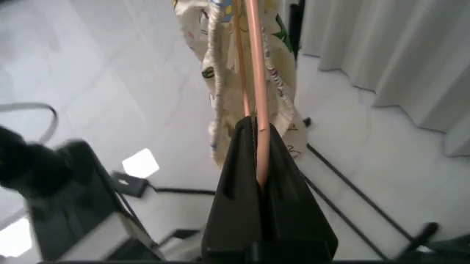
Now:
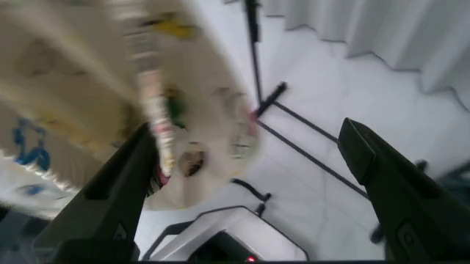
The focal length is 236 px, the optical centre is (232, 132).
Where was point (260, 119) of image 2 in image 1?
hidden
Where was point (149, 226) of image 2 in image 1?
[156, 226]
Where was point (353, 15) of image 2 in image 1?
[386, 69]
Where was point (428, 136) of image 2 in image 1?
[444, 200]
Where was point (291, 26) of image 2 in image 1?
[326, 68]
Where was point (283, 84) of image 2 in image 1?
[308, 120]
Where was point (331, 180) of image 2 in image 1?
[338, 221]
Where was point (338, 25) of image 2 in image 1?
[370, 75]
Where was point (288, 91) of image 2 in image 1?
[312, 126]
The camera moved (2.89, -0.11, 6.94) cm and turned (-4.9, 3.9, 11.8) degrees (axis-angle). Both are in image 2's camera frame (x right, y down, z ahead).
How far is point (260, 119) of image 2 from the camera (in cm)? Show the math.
In image 1: hidden, so can't triangulate
Estimated depth ≈ 120.7 cm
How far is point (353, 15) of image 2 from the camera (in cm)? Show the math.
In image 1: (386, 69)
Lens distortion: small
Corrected for the turn = (386, 69) rotated by (4.9, -3.9, -11.8) degrees = (351, 21)
Disparity in y = 21 - 15 = 6 px, too small to triangulate
Estimated depth ≈ 116.3 cm
